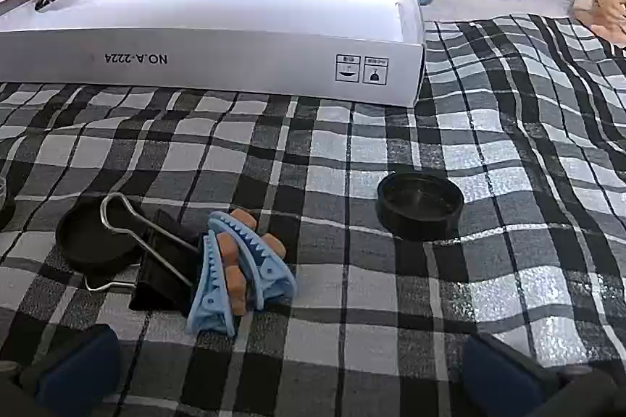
> If the black cap at (419, 194) tows the black binder clip behind it, which way is the pair heading in the image, left or right? Return JSON.
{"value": "right"}
> In a vertically flipped version of this photo, is the black binder clip on the right or left? Return JSON.
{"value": "left"}
> In which direction, right or left, would the black cap at (419, 194) travel across the frame if it were taken away from the middle? Return JSON.
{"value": "right"}
> Which of the black cap at (419, 194) or the black binder clip has the larger y coordinate if y increases upward in the image? Return JSON.
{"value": "the black cap"}
